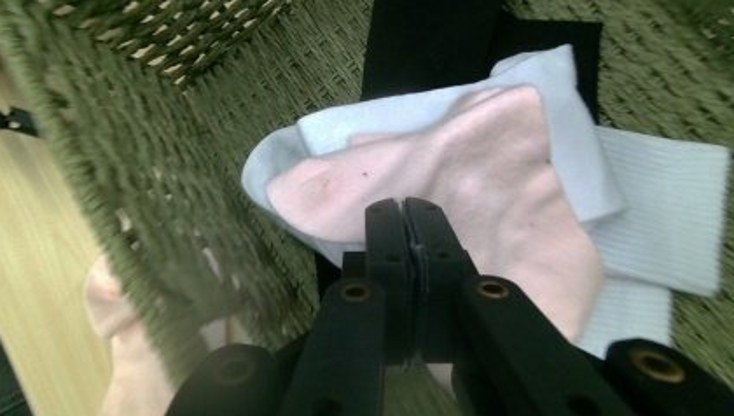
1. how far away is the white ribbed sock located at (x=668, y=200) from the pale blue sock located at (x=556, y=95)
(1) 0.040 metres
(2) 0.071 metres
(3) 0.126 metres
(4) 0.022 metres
(2)
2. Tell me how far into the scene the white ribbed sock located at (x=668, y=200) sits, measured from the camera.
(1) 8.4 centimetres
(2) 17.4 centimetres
(2)
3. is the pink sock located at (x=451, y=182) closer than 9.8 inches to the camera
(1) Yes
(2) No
(1)
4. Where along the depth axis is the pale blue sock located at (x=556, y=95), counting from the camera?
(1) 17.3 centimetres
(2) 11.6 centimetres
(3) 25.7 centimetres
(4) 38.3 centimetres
(1)
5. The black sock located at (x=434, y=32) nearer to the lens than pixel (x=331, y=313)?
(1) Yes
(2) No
(2)
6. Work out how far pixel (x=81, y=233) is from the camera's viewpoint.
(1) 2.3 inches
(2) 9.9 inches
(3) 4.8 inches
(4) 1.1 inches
(2)
